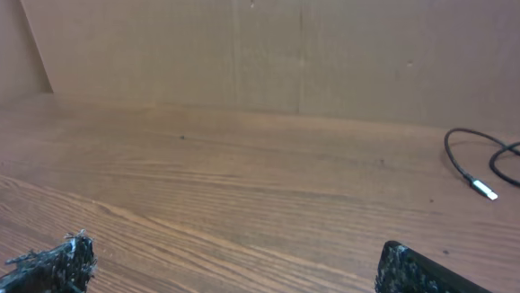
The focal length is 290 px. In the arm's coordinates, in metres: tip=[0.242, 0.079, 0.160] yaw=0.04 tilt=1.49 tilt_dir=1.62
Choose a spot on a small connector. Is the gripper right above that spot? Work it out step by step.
Small connector: pixel (478, 185)
Going straight down, the gripper lands: below the picture
Offset right in the picture ≈ 0.292 m
Offset up in the picture ≈ 0.234 m
Picture right, in the arm's axes = (cos(yaw), sin(yaw)) = (cos(0.04), sin(0.04)) = (0.999, 0.040)
Picture up, in the arm's axes = (-sin(yaw), cos(yaw)) = (-0.040, 0.999)
Move = offset right × picture right + offset up × picture up = 0.292 × (0.999, 0.040) + 0.234 × (-0.040, 0.999) = (0.282, 0.245) m
Goal = tip + move = (0.242, 0.079) + (0.282, 0.245) = (0.524, 0.324) m
Distance to move = √(0.282² + 0.245²) = 0.374 m
Lined up (within 0.02 m)? 0.374 ≥ 0.02, so no
